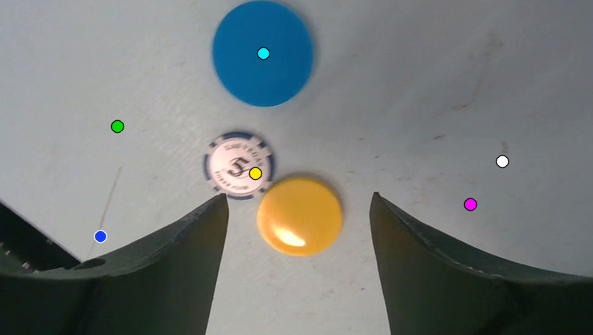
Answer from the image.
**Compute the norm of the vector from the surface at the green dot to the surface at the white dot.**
8.5 inches

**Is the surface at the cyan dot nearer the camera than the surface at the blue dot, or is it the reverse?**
The surface at the cyan dot

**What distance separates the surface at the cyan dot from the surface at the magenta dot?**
5.7 inches

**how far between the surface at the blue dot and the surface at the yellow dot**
4.4 inches

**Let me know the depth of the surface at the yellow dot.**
7.1 inches

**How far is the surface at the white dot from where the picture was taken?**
6.9 inches

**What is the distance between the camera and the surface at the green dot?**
6.9 inches

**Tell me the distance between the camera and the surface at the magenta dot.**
7.2 inches

